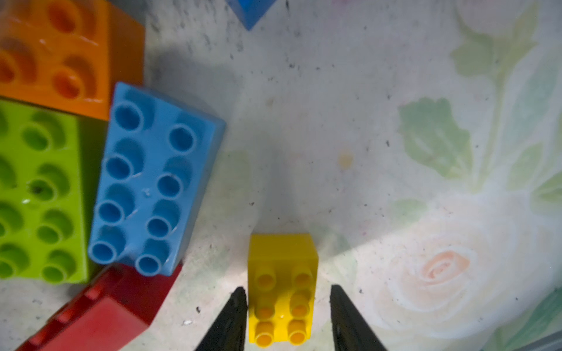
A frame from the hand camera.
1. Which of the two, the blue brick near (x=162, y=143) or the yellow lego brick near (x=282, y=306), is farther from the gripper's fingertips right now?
The blue brick
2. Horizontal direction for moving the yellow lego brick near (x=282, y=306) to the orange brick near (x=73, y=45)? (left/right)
Left
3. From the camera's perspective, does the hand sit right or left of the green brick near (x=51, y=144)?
Right
